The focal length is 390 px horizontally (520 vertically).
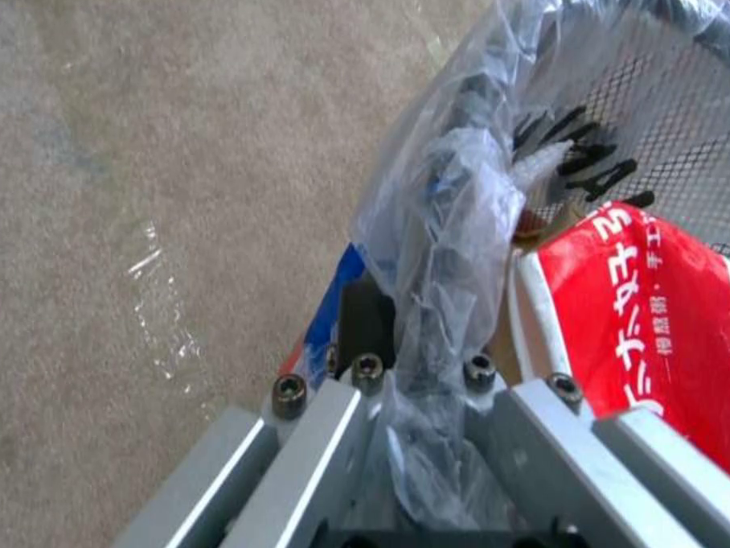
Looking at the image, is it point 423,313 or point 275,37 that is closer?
point 423,313

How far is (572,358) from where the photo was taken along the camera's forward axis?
12.9cm

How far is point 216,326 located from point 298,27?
1.323ft

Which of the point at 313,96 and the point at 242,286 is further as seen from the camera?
the point at 313,96

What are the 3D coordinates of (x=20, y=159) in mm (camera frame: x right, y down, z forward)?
(-357, -89, 404)

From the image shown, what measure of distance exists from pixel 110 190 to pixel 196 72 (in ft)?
0.578

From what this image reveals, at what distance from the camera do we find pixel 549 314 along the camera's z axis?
0.119 m

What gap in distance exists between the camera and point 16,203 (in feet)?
1.267

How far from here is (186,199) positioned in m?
0.451

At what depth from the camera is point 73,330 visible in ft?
1.187

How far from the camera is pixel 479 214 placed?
100 mm

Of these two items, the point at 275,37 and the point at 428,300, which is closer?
the point at 428,300

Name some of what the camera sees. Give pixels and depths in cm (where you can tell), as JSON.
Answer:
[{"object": "clear bag", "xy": [458, 186]}, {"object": "bin", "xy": [683, 146], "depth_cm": 16.1}]

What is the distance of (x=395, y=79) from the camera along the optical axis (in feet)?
2.171

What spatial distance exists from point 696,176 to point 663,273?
0.167 ft

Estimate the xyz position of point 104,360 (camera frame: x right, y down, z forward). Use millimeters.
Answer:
(-241, 60, 361)

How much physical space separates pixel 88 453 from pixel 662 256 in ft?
1.337

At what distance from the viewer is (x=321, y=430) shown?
78 mm
